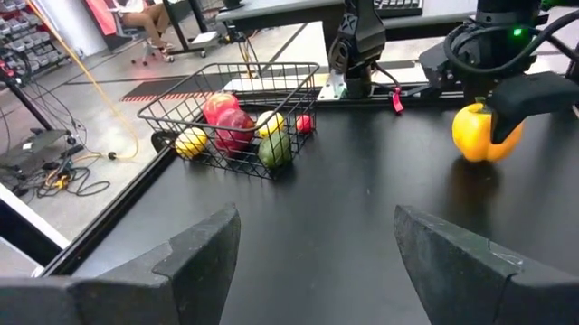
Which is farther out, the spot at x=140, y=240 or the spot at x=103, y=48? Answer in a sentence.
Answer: The spot at x=103, y=48 is further away.
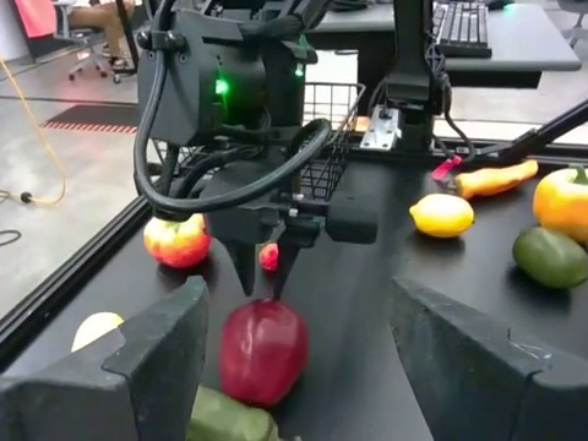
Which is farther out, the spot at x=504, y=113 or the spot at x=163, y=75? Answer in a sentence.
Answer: The spot at x=504, y=113 is further away.
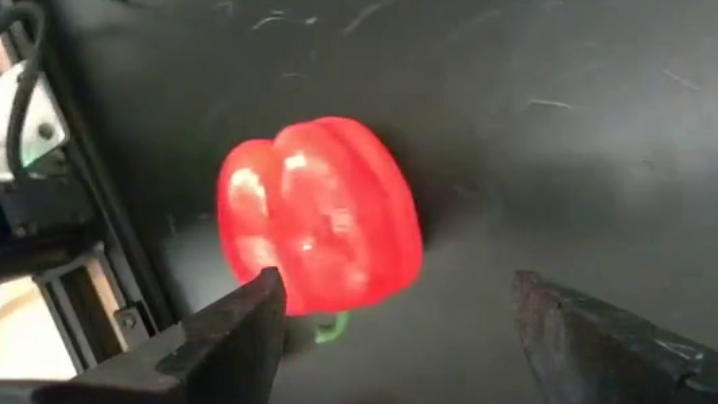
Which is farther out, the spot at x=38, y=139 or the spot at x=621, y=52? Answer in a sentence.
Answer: The spot at x=38, y=139 is further away.
